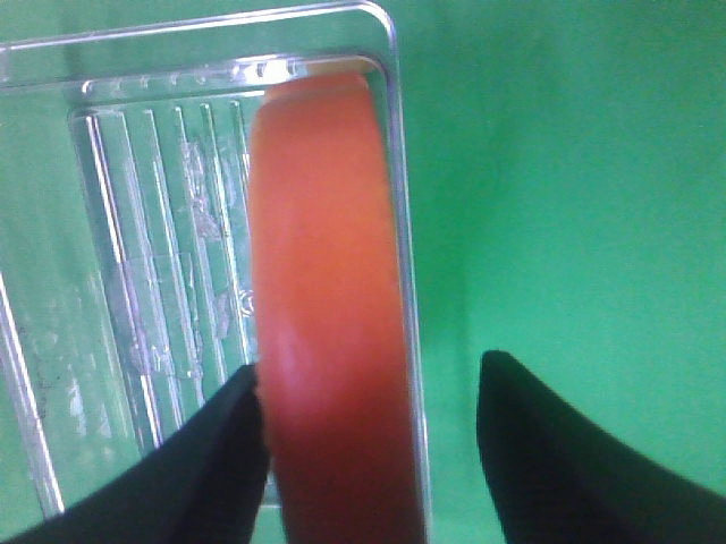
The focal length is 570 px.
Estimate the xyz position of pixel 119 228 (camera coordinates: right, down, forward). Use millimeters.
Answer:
(-95, -9, 224)

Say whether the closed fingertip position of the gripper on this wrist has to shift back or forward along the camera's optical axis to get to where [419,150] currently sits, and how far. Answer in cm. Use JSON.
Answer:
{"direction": "forward", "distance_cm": 8.0}

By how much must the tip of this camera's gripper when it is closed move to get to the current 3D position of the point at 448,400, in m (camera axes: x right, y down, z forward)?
(0.034, 0.028, 0.105)

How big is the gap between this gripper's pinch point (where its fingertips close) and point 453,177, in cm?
10.5

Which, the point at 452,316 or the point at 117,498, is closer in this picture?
the point at 117,498

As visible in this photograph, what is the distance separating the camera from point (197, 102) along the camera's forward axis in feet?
0.681

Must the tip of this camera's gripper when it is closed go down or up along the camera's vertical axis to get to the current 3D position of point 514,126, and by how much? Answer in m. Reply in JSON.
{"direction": "up", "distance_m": 0.074}

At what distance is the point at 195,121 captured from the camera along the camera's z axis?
0.687ft

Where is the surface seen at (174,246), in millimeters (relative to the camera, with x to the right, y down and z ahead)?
(-74, -2, 224)

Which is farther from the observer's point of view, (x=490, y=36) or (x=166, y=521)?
(x=490, y=36)

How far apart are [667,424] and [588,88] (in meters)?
0.129

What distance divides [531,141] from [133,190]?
0.149 metres

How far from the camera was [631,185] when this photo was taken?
0.637 feet

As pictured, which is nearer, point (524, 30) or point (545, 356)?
point (524, 30)

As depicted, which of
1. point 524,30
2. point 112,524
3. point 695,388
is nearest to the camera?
point 112,524

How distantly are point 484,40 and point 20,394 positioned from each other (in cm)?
24.2

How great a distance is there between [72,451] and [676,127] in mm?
277

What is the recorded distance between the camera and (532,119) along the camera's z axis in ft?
0.631

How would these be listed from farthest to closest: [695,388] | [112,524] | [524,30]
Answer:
1. [695,388]
2. [524,30]
3. [112,524]

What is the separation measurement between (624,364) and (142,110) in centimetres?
20.1

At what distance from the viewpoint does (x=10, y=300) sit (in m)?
0.240

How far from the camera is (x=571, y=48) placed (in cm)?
18.5

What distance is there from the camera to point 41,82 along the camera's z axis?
21.3 cm

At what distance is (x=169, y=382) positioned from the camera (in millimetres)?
239

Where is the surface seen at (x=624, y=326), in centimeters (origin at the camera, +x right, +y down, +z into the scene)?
(9.5, 2.7, 20.8)

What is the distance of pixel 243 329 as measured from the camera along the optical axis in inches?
9.02

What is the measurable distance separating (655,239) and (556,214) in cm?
3.4
